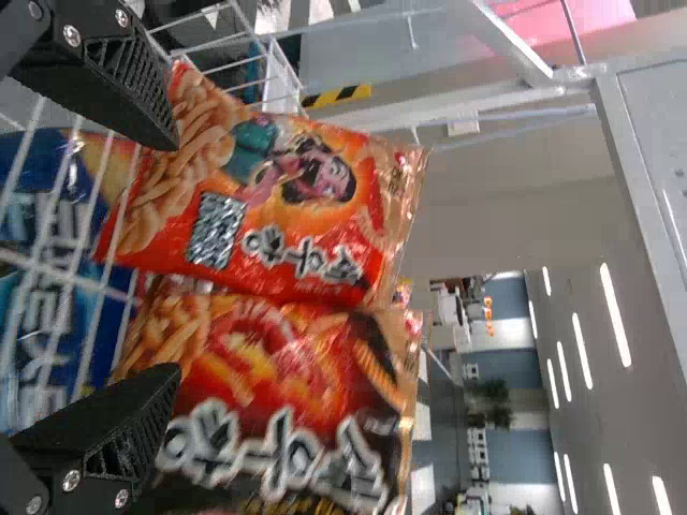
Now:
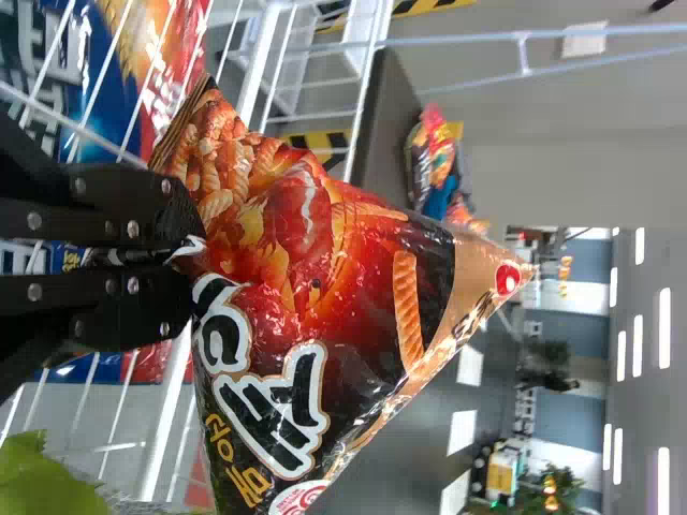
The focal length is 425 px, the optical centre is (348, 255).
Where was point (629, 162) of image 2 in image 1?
[518, 216]
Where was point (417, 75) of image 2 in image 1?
hidden
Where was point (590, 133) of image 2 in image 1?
[483, 196]
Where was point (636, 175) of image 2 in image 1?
[526, 226]
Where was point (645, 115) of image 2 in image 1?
[522, 178]
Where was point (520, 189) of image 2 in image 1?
[434, 248]
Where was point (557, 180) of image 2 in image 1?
[464, 237]
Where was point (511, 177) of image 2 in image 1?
[425, 239]
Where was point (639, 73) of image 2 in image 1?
[510, 146]
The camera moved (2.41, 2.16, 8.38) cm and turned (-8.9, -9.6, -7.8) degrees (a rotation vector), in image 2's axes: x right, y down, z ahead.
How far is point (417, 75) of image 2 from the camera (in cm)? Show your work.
Same point in image 1: hidden, so can't triangulate
Depth ≈ 147.6 cm
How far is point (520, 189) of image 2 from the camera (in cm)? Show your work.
Same point in image 1: (434, 248)
Lens distortion: small
Without the rotation = (434, 248) rotated by (8.9, 9.6, 7.8) degrees = (518, 197)
Shift in y = 197 - 189 = 8 px, too small to triangulate
Depth ≈ 155.8 cm
